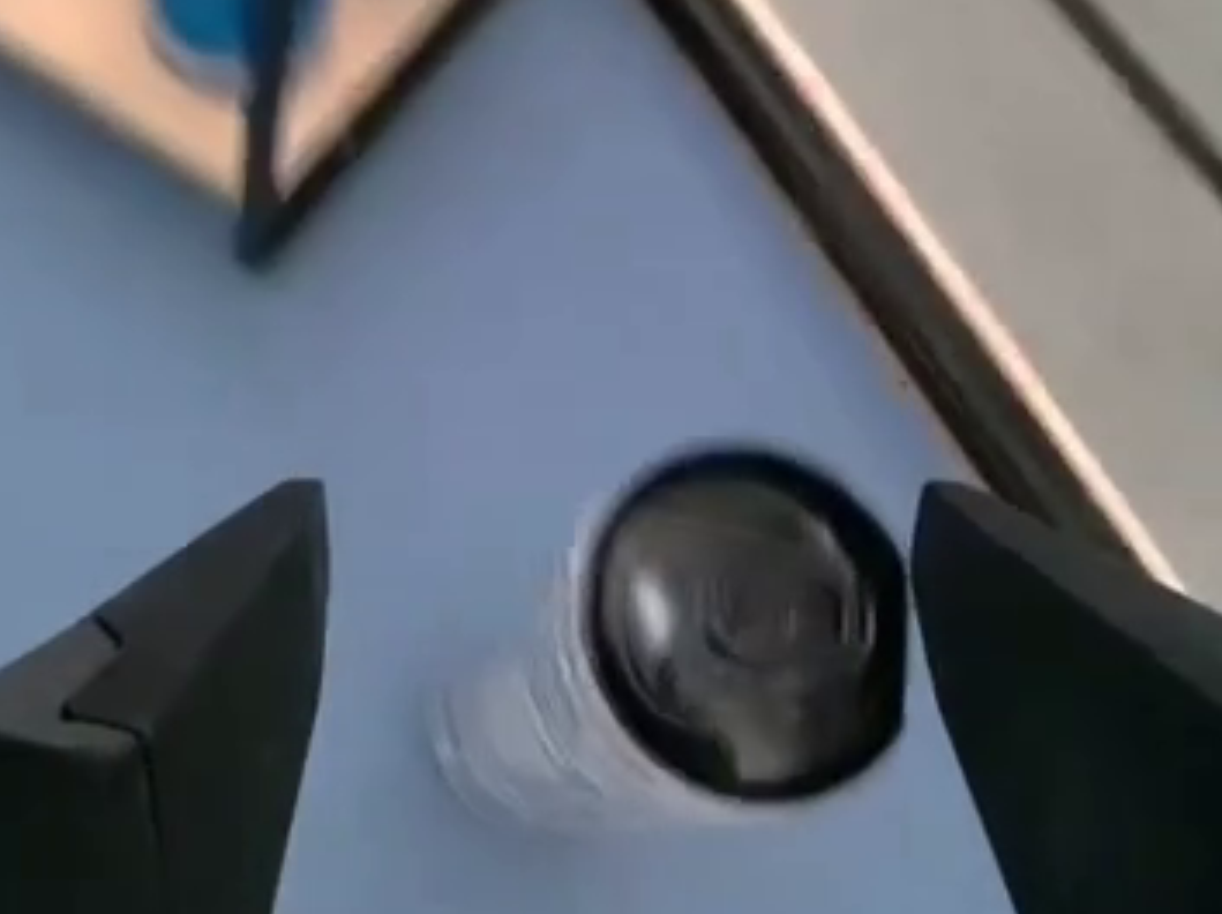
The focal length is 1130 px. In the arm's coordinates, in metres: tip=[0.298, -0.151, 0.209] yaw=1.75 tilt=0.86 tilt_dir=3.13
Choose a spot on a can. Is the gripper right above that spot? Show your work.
Can: pixel (694, 704)
Spot straight below the gripper: (405, 778)
Offset right in the picture ≈ 0.021 m
Offset up in the picture ≈ -0.006 m (as if seen from straight overhead; perspective puts the point's pixel above the landing spot)
Picture right, in the arm's axes = (cos(yaw), sin(yaw)) = (cos(1.75), sin(1.75)) = (-0.178, 0.984)
Picture up, in the arm's axes = (-sin(yaw), cos(yaw)) = (-0.984, -0.178)
Move = offset right × picture right + offset up × picture up = 0.021 × (-0.178, 0.984) + (-0.006) × (-0.984, -0.178) = (0.002, 0.022) m
Goal = tip + move = (0.298, -0.151) + (0.002, 0.022) = (0.300, -0.129) m
Distance to move = √(0.002² + 0.022²) = 0.022 m
Lined up (within 0.02 m)? 0.022 ≥ 0.02, so no
